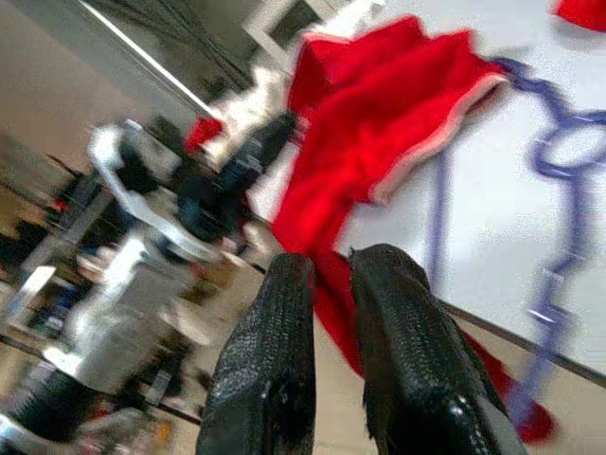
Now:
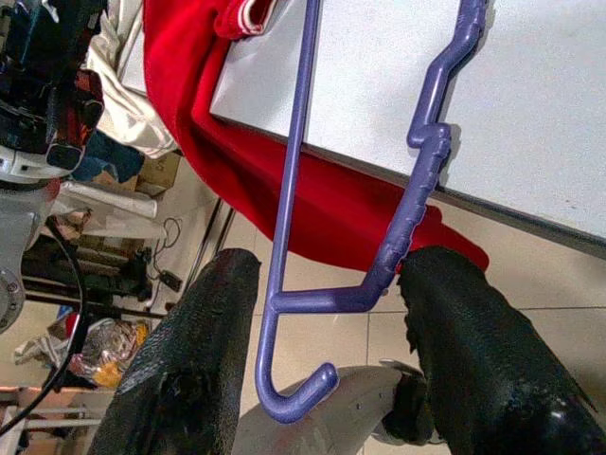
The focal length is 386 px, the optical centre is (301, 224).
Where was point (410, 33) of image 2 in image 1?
[515, 224]
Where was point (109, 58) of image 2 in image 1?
hidden
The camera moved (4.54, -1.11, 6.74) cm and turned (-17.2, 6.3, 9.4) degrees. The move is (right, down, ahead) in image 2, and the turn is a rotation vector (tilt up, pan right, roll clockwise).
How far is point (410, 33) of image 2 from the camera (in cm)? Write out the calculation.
Same point in image 1: (515, 224)
Lens distortion: small
With the camera's turn undone = (515, 224) rotated by (17.2, -6.3, -9.4) degrees = (461, 76)
Parallax in x = 461 - 410 = 51 px
Pixels from centre = 461 - 301 = 160 px
Depth = (focal length * move right - pixels from centre * move ahead) / parallax = (386 * 4.54 - 160 * 6.74) / 51 = (1752.44 - 1078.4) / 51 = 674.04 / 51 = 13.2 cm
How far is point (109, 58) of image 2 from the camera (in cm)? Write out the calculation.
Same point in image 1: hidden, so can't triangulate
Depth: about 58.7 cm
